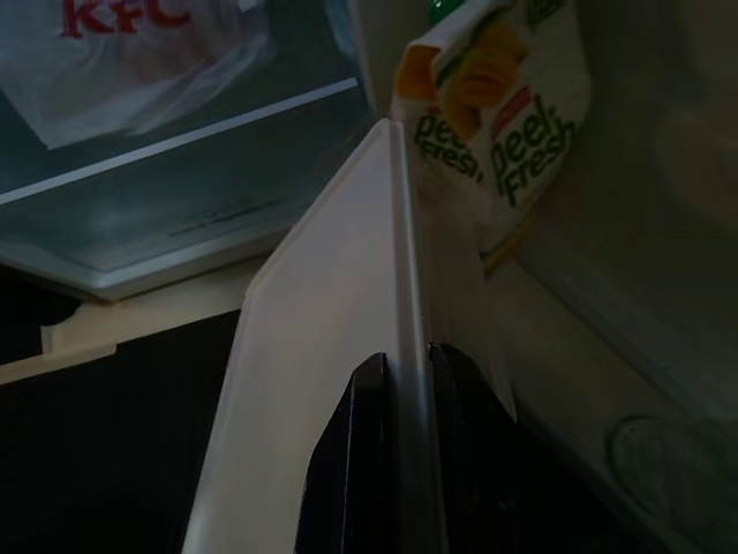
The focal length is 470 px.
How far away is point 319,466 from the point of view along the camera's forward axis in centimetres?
7.6

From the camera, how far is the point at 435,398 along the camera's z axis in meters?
0.10

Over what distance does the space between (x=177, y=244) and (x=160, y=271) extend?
5.6cm

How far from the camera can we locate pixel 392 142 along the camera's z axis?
18.4 cm

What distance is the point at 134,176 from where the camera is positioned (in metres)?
0.47

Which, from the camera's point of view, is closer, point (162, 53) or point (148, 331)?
point (162, 53)

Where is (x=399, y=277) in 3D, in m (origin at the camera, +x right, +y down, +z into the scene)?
(0.009, 0.001, 0.128)

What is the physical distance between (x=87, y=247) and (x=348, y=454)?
63.3cm

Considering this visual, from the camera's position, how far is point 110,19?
379 millimetres

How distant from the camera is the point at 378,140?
0.628 feet

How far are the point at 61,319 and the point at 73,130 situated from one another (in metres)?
0.41

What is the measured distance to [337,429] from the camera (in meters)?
0.08

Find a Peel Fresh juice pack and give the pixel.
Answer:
[503, 115]

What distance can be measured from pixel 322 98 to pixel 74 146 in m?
0.25

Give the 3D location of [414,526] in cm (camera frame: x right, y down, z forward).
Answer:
(0.8, 4.5, 8.2)

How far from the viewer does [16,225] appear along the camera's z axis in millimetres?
500

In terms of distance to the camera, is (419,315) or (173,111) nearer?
(419,315)

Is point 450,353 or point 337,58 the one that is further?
point 337,58
